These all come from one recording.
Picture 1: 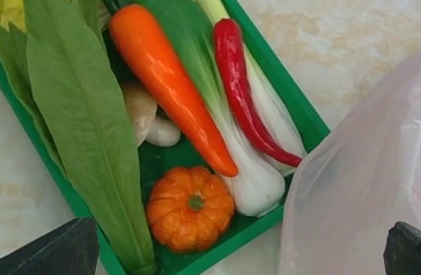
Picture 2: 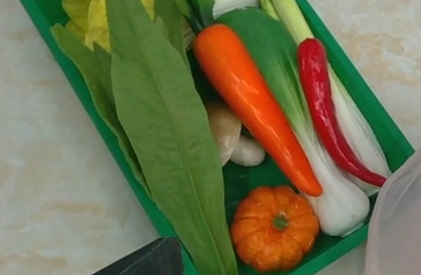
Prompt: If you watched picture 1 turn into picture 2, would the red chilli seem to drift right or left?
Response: right

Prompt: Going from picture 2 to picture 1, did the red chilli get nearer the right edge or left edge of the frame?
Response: left edge

